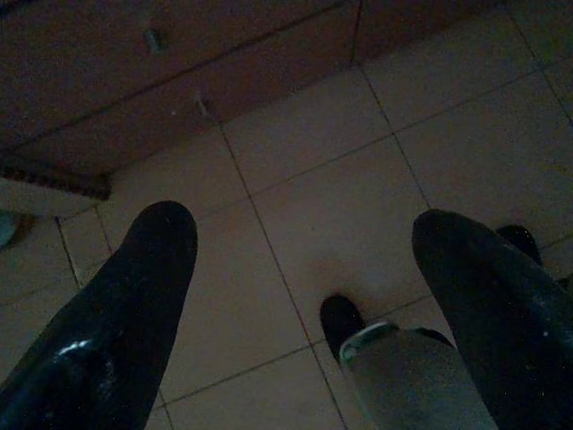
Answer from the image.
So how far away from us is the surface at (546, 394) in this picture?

5.6 centimeters

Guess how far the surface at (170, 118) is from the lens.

58.5 centimeters

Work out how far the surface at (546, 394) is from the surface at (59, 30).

42.0 centimeters

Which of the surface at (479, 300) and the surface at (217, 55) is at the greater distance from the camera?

The surface at (217, 55)

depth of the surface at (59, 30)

33.1 centimeters

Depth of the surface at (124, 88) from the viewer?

45.5 centimeters

